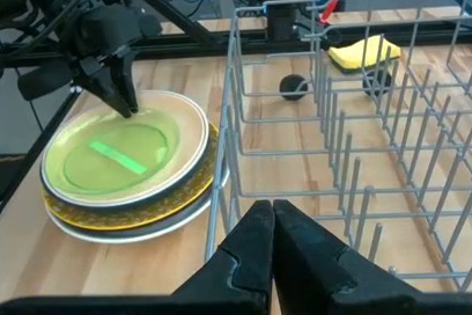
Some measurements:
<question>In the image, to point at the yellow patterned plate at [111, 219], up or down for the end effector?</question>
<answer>down</answer>
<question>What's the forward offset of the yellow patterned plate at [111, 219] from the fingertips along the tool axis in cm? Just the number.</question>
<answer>23.2</answer>
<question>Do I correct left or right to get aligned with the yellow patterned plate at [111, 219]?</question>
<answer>left</answer>
